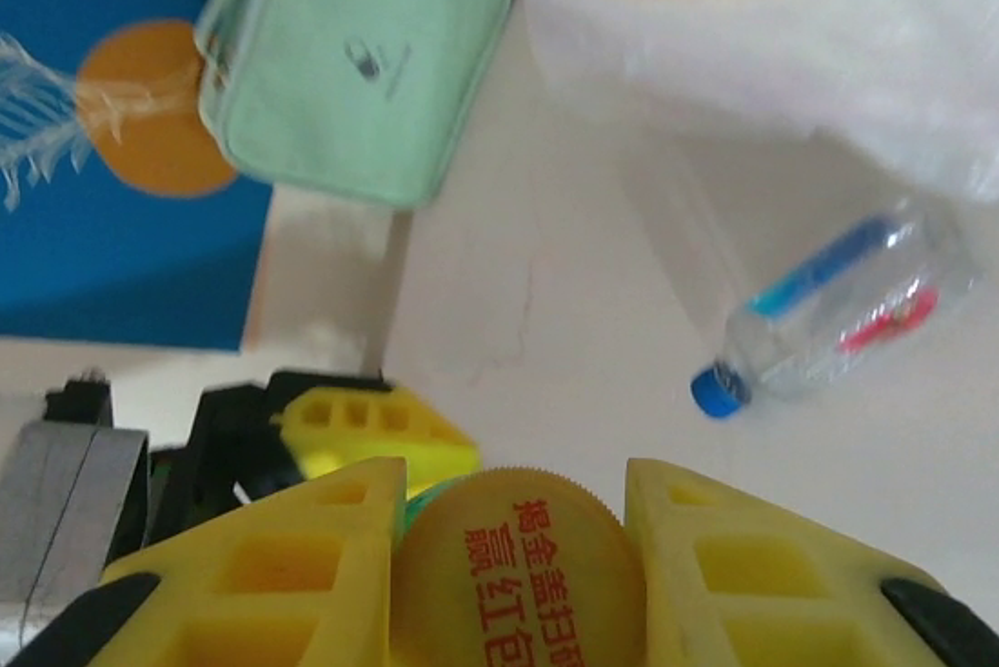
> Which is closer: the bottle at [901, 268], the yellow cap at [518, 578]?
the yellow cap
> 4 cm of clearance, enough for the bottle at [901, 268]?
no
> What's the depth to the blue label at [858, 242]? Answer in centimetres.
36.5 cm
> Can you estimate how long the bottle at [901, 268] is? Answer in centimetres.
16.5 cm
